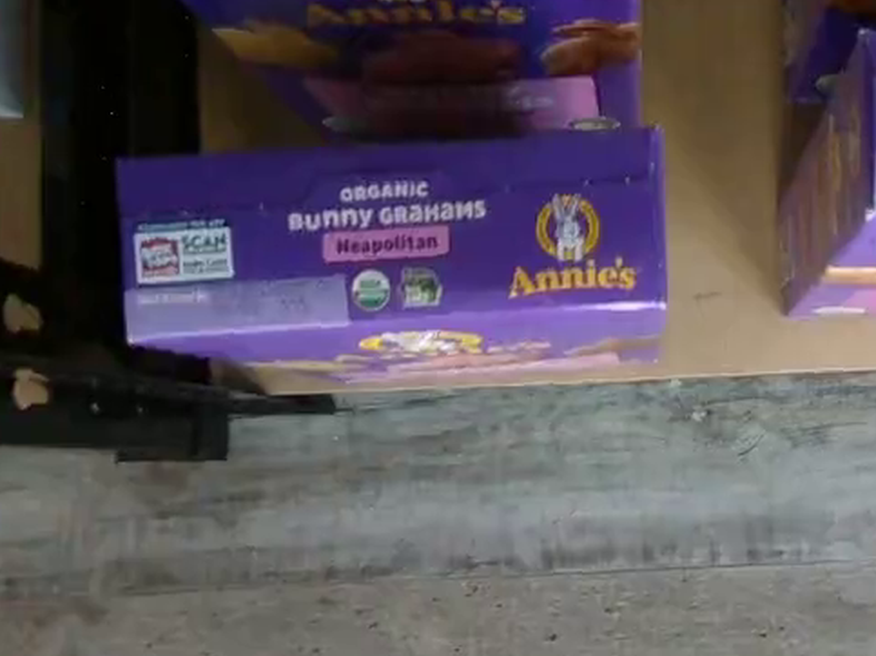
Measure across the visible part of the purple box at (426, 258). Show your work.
Real size ≈ 13.5 cm
Opposite edges: (125, 278), (664, 244)
Size in pixels = √((664 − 125)² + (278 − 244)²) = 540 px
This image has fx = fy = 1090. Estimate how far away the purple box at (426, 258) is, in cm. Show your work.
Depth = focal length × real size / size in pixels = 1090 × 13.5 / 540 = 27.2 cm
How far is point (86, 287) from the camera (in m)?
0.395
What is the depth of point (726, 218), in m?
0.466
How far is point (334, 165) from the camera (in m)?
0.272
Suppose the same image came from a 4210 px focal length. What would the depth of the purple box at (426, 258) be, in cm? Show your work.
Depth = focal length × real size / size in pixels = 4210 × 13.5 / 540 = 105.2 cm
